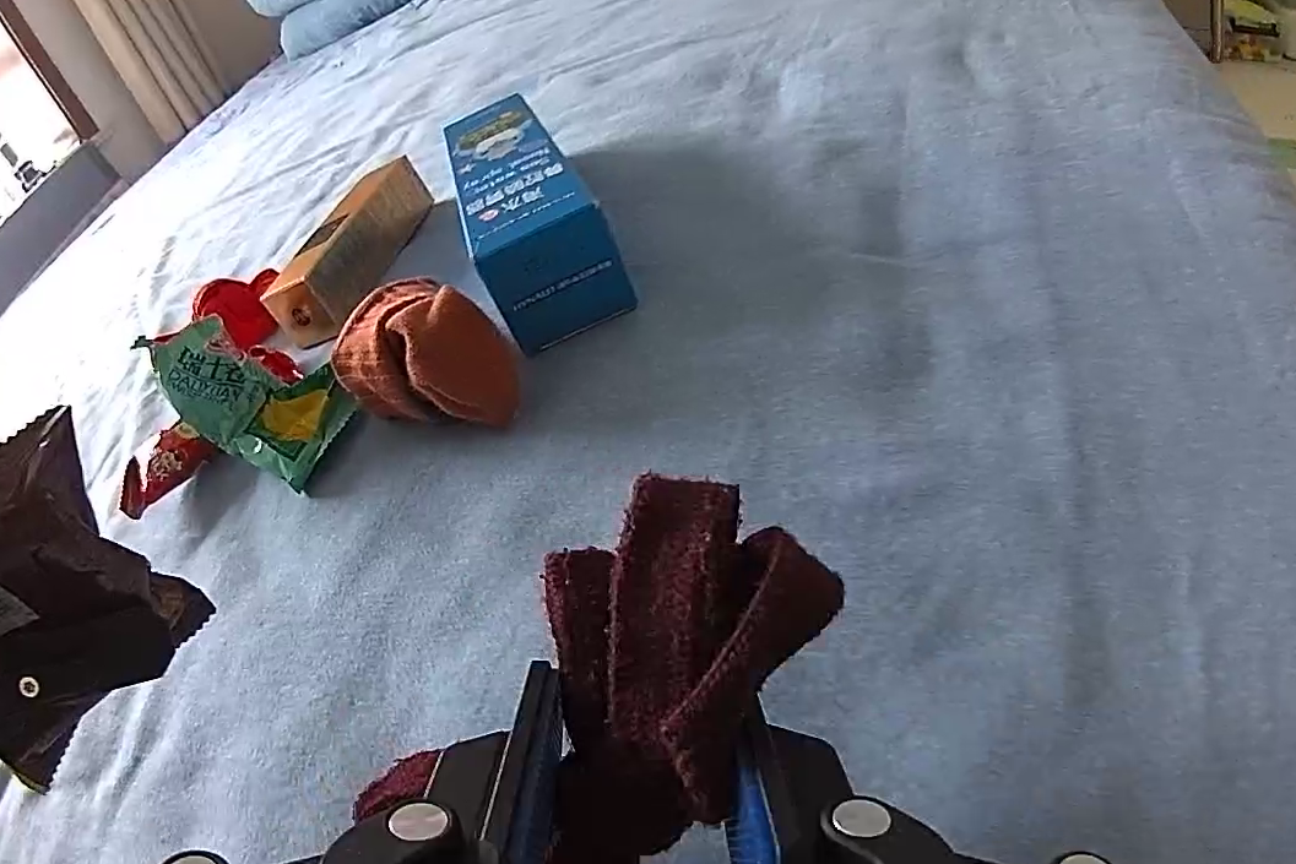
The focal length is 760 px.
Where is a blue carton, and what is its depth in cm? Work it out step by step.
Pixel: (532, 224)
Edge pixels: (469, 250), (590, 193)
Apparent size = sqrt((590 - 469)^2 + (250 - 193)^2) = 134 px
Actual size: about 4.5 cm
Distance from the camera = focal length * actual size / apparent size = 760 * 4.5 / 134 = 25.5 cm
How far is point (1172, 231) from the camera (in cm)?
20.1
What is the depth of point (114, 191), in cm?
174.1
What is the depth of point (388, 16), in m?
1.389
